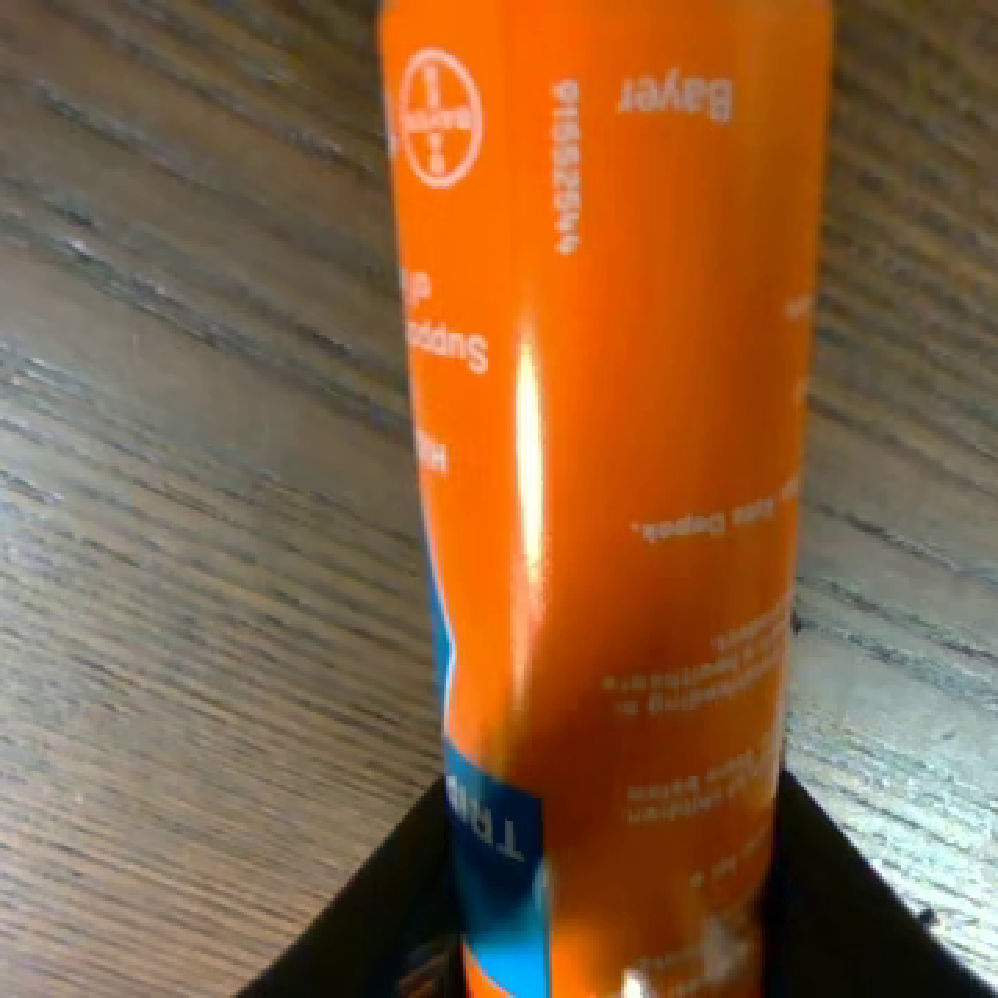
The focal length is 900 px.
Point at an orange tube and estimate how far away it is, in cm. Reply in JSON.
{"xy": [605, 123], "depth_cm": 5.2}
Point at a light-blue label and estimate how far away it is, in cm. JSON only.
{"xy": [494, 830], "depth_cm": 6.9}
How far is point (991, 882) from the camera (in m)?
0.101
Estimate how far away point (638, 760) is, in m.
0.064
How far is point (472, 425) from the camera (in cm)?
6.0
